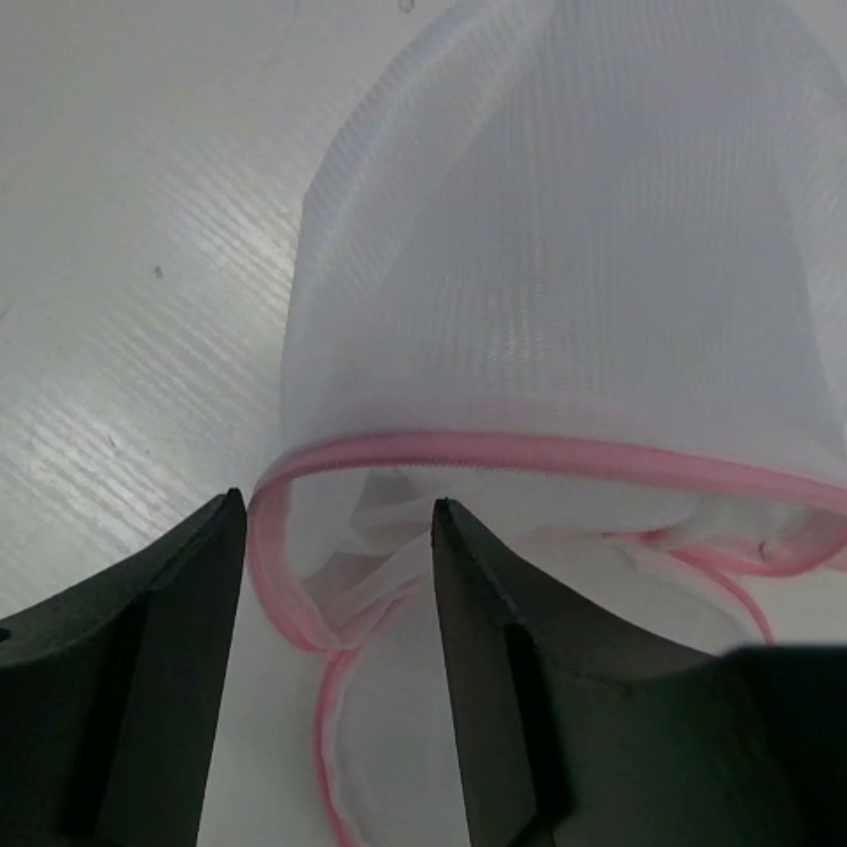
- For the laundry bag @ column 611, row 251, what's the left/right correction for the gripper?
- right 83 millimetres
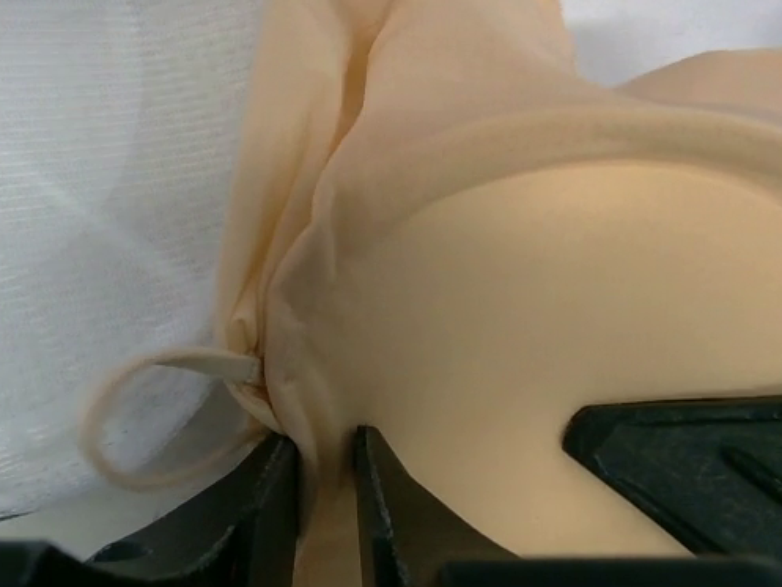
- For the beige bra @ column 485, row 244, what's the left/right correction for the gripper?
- right 35 millimetres
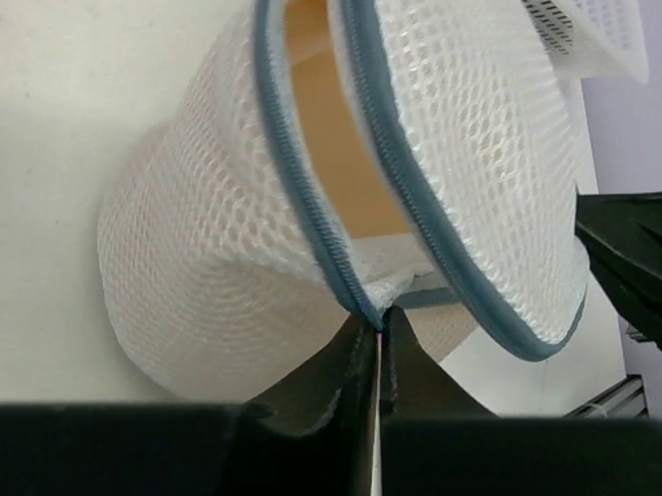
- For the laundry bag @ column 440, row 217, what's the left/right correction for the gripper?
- right 14 millimetres
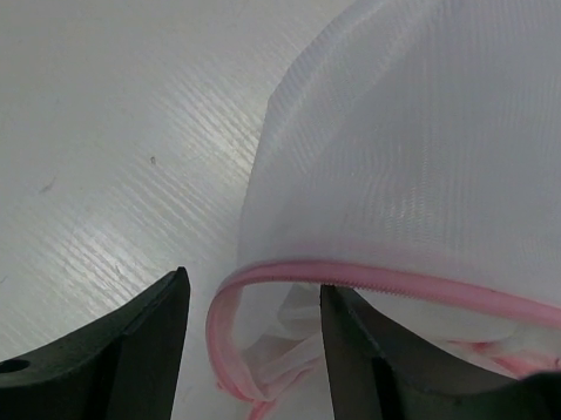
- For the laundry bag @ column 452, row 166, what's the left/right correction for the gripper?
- right 92 millimetres
